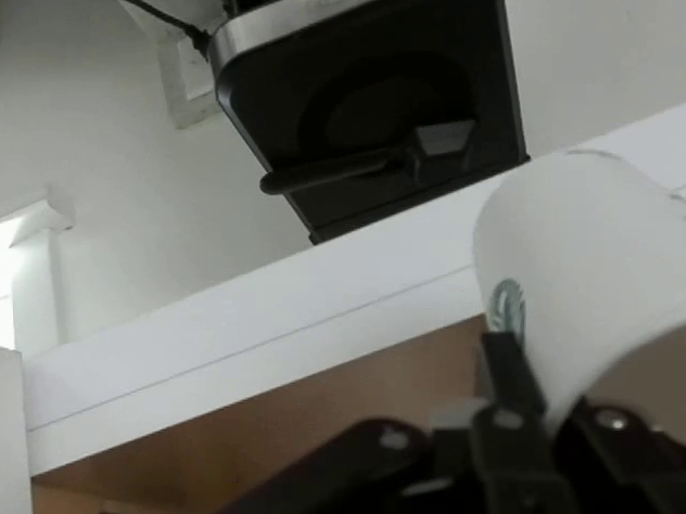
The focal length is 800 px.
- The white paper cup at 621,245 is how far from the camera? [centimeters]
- about 15.1 centimetres
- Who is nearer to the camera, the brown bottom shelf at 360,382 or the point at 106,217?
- the brown bottom shelf at 360,382
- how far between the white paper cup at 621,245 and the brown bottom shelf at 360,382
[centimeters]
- about 18.8 centimetres
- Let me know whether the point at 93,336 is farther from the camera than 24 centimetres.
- yes
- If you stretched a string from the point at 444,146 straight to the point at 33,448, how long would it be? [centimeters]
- about 34.9 centimetres
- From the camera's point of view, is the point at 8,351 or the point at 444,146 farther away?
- the point at 444,146
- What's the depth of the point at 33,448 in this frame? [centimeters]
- about 32.1 centimetres
